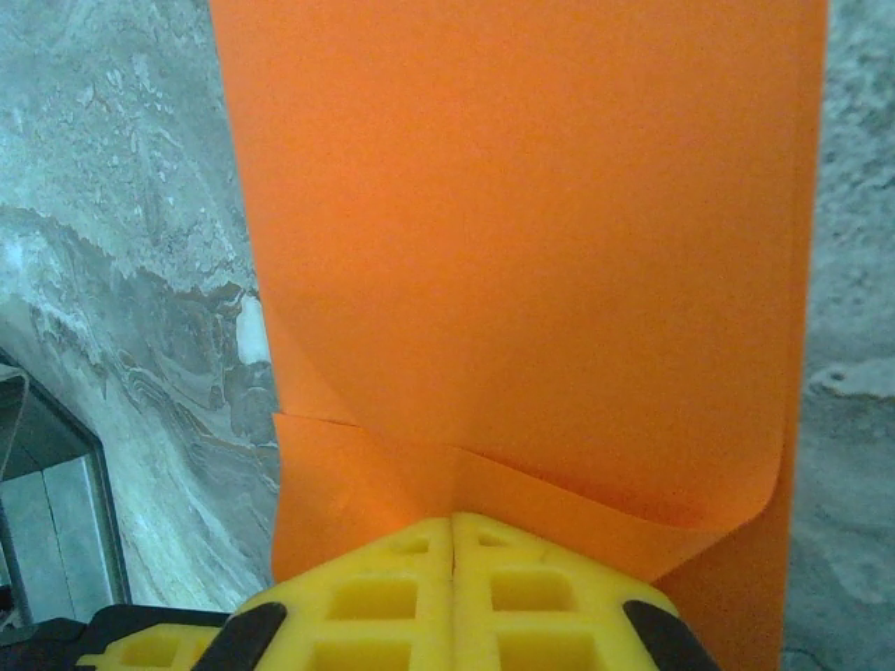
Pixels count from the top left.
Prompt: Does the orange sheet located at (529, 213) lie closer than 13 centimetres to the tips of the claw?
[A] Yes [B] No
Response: A

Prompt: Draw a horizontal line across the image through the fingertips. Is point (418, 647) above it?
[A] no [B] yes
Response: A

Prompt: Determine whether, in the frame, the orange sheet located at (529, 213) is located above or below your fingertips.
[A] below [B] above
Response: B

